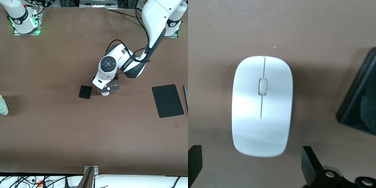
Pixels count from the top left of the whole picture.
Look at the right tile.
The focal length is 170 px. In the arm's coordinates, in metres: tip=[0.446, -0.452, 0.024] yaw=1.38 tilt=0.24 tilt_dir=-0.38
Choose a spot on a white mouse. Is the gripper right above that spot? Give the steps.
White mouse: at (261, 106)
Going straight down, the gripper lands at: (253, 138)
Offset right in the picture ≈ 0.010 m
Offset up in the picture ≈ 0.039 m
Picture right, in the arm's axes = (cos(yaw), sin(yaw)) = (cos(1.38), sin(1.38)) = (0.190, 0.982)
Picture up, in the arm's axes = (-sin(yaw), cos(yaw)) = (-0.982, 0.190)
Move = offset right × picture right + offset up × picture up = 0.010 × (0.190, 0.982) + 0.039 × (-0.982, 0.190) = (-0.036, 0.017) m
New position = tip + move = (0.446, -0.452) + (-0.036, 0.017) = (0.410, -0.435) m
Distance to move = √((-0.036)² + 0.017²) = 0.040 m
Lined up (within 0.02 m)? 0.040 ≥ 0.02, so no
